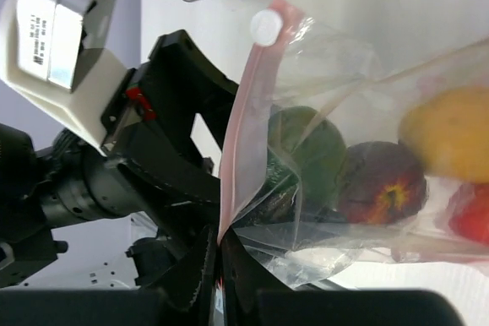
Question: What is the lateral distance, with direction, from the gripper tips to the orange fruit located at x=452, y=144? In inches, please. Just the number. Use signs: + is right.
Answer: +6.8

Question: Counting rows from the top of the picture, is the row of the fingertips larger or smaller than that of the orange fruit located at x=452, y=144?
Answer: larger

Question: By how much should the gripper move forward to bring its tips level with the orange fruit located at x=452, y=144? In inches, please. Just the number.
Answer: 3.9

